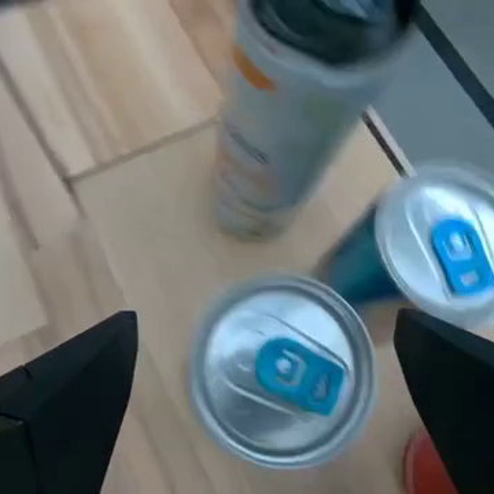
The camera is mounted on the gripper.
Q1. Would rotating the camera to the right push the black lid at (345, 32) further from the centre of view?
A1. No

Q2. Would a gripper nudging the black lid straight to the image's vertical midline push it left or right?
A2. Left

